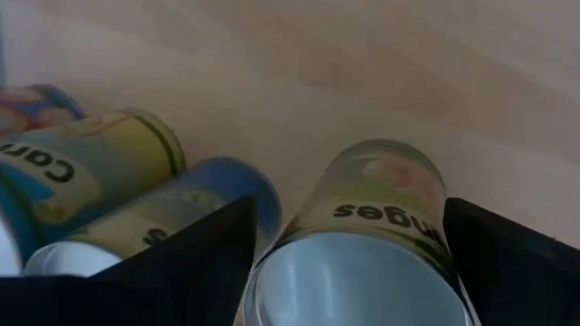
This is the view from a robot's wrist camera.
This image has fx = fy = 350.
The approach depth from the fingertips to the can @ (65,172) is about 0.031 m.
